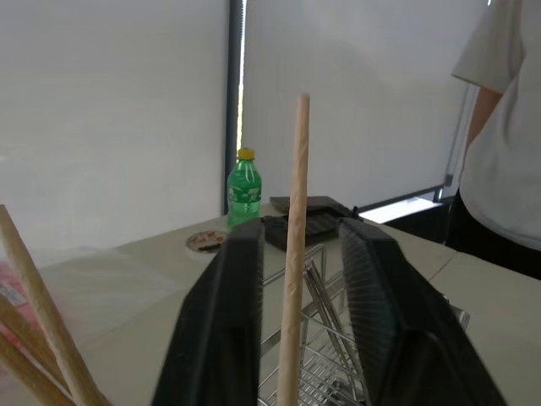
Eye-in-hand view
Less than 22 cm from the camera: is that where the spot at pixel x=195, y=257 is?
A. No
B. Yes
A
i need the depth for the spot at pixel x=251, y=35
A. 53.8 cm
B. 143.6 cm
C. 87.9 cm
C
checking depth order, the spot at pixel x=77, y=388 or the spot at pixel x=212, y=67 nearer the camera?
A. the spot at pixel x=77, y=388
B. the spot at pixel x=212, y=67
A
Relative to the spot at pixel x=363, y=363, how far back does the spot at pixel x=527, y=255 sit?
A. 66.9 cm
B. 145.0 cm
A
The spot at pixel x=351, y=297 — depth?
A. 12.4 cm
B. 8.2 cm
B
